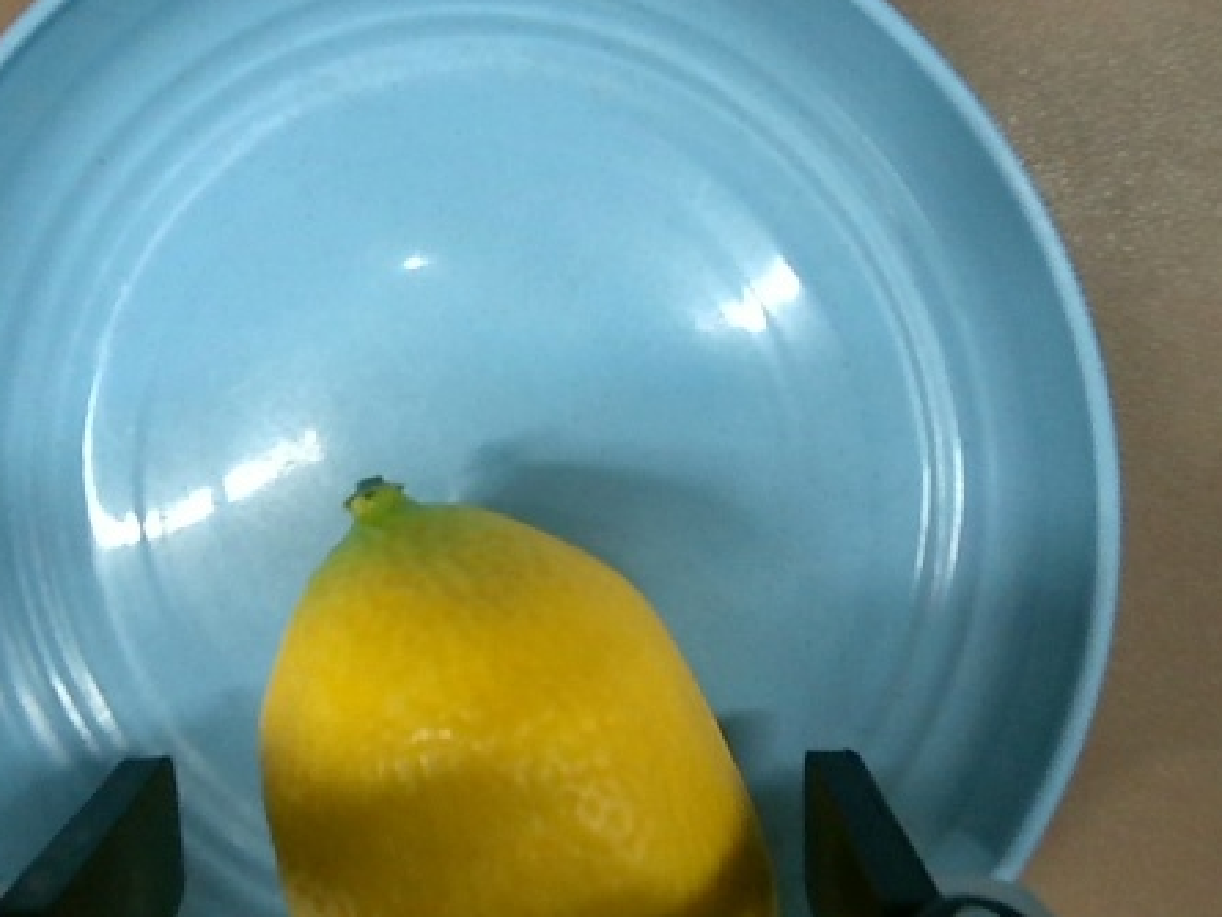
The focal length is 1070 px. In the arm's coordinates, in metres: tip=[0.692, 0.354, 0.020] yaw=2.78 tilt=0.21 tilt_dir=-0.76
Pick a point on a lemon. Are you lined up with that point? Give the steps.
Lemon: pixel (517, 836)
Where the gripper would land: (493, 766)
Error right in the image ≈ 0.014 m
Error up in the image ≈ 0.011 m (measured parallel to the ground, though from here the point appears below the landing spot)
Image right, in the arm's axes = (cos(yaw), sin(yaw)) = (cos(2.78), sin(2.78)) = (-0.935, 0.354)
Image up, in the arm's axes = (-sin(yaw), cos(yaw)) = (-0.354, -0.935)
Move = error right × image right + error up × image up = 0.014 × (-0.935, 0.354) + 0.011 × (-0.354, -0.935) = (-0.017, -0.005) m
Target = tip + move = (0.692, 0.354) + (-0.017, -0.005) = (0.675, 0.349) m
Distance to move = √((-0.017)² + (-0.005)²) = 0.018 m
Lined up (within 0.02 m)? 0.018 < 0.02, so yes
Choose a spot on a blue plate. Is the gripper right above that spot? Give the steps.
Blue plate: pixel (492, 171)
Where the gripper would land: (493, 766)
Error right in the image ≈ -0.002 m
Error up in the image ≈ 0.093 m
Image right, in the arm's axes = (cos(yaw), sin(yaw)) = (cos(2.78), sin(2.78)) = (-0.935, 0.354)
Image up, in the arm's axes = (-sin(yaw), cos(yaw)) = (-0.354, -0.935)
Move = error right × image right + error up × image up = -0.002 × (-0.935, 0.354) + 0.093 × (-0.354, -0.935) = (-0.031, -0.088) m
Target = tip + move = (0.692, 0.354) + (-0.031, -0.088) = (0.661, 0.266) m
Distance to move = √((-0.031)² + (-0.088)²) = 0.093 m
Lined up (within 0.02 m)? 0.093 ≥ 0.02, so no
